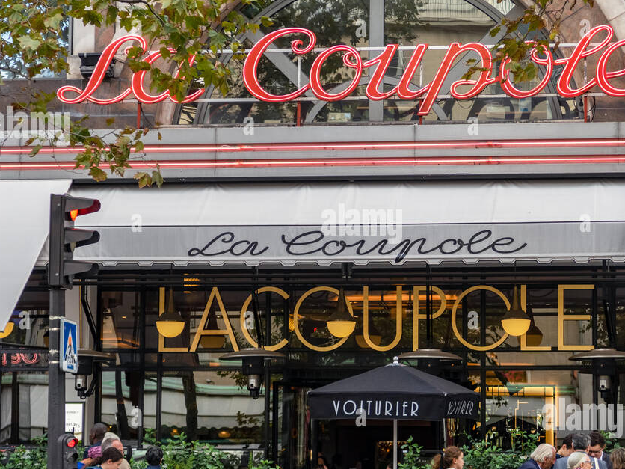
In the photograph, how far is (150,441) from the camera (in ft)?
51.4

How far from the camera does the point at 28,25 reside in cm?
1181

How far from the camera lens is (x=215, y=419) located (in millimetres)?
17008

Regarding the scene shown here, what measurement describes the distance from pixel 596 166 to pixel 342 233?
372 centimetres

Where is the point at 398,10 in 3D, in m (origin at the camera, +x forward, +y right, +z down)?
(17.36, 1.31, -3.38)

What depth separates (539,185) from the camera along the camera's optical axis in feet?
51.8

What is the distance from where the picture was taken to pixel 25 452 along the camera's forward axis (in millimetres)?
14733

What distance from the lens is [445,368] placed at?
16.7m

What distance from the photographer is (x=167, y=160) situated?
16.5 meters

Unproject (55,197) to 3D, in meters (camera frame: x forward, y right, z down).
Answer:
(10.50, -2.32, -0.34)

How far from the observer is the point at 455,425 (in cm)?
1659

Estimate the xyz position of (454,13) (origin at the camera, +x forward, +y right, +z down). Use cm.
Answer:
(1723, 213, -333)

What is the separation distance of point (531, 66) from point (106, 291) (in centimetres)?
812

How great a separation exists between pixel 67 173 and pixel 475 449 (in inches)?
276

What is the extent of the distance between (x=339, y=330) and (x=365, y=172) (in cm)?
230

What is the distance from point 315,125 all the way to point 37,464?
606 cm

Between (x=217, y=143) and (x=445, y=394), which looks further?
(x=217, y=143)

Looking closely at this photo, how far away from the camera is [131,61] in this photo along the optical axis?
13793mm

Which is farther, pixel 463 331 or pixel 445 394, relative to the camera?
pixel 463 331

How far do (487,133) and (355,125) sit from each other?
1.89 m
